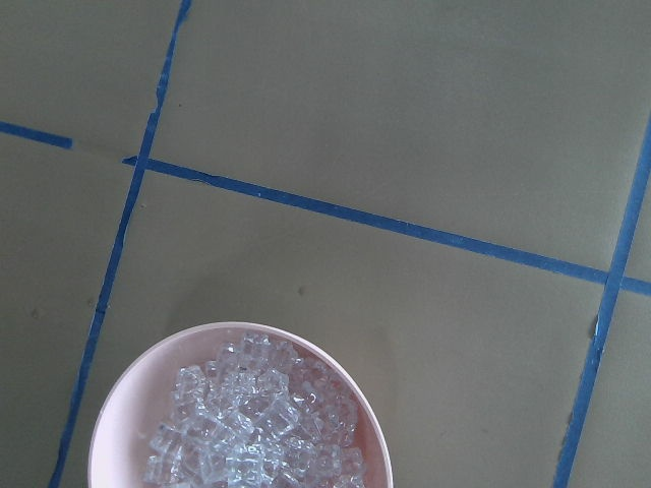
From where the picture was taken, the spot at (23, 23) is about four hundred forty-seven millimetres away.
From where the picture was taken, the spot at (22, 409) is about four hundred twenty-eight millimetres away.
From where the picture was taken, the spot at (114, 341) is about four hundred eighteen millimetres away.
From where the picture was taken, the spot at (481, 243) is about three hundred seventy-seven millimetres away.
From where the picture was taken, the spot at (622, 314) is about three hundred sixty millimetres away.
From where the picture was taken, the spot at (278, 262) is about four hundred millimetres away.
